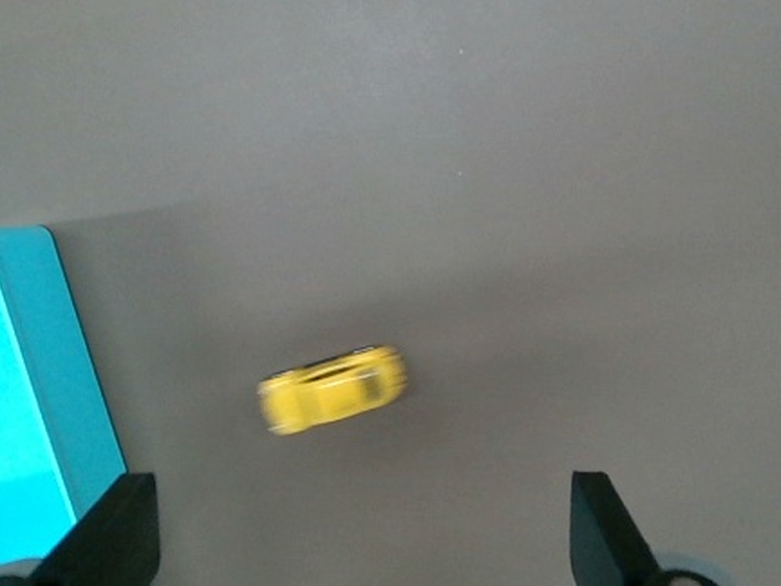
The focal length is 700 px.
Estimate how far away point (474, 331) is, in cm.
55.8
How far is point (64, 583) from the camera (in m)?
0.114
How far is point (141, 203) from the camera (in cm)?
54.5
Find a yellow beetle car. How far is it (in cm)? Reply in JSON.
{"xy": [346, 384], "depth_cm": 51.4}
